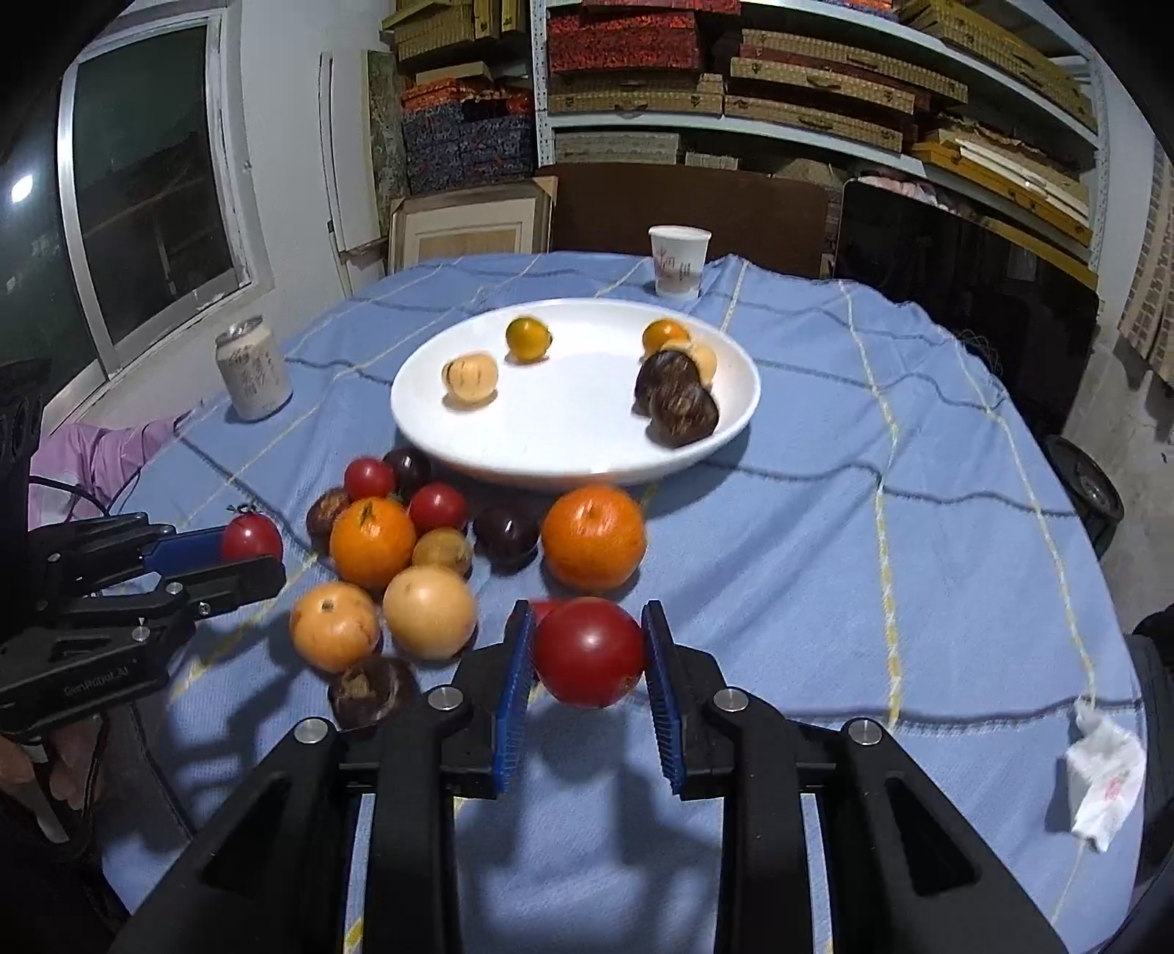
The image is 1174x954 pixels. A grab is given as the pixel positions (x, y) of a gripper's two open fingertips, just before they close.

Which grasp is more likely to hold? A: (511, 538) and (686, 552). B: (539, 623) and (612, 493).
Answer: A

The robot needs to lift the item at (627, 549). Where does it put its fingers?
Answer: [[509, 589], [669, 523]]

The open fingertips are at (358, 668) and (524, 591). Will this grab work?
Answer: Yes

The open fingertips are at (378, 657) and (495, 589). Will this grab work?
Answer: Yes

